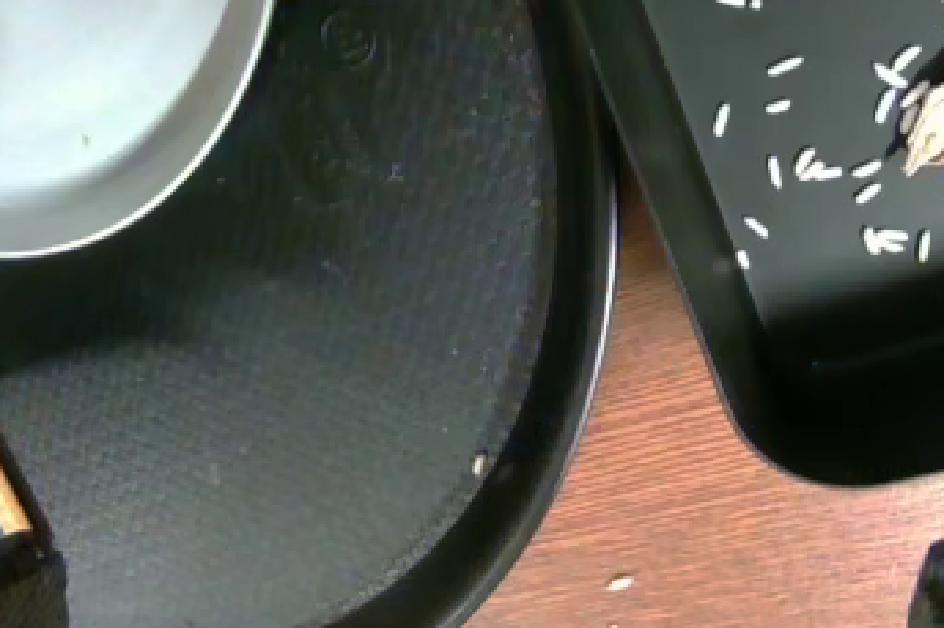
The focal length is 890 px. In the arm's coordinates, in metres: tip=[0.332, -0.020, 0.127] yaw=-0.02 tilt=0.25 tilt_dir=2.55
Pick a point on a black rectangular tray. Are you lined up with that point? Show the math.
Black rectangular tray: at (879, 393)
Where the gripper would land: (594, 266)
Error right in the image ≈ 0.066 m
Error up in the image ≈ -0.029 m
Image right, in the arm's axes = (cos(yaw), sin(yaw)) = (cos(-0.02), sin(-0.02)) = (1.000, -0.020)
Image up, in the arm's axes = (-sin(yaw), cos(yaw)) = (0.020, 1.000)
Move = error right × image right + error up × image up = 0.066 × (1.000, -0.020) + (-0.029) × (0.020, 1.000) = (0.065, -0.030) m
Goal = tip + move = (0.332, -0.020) + (0.065, -0.030) = (0.397, -0.050) m
Distance to move = √(0.065² + (-0.030)²) = 0.072 m
Lined up (within 0.02 m)? 0.072 ≥ 0.02, so no
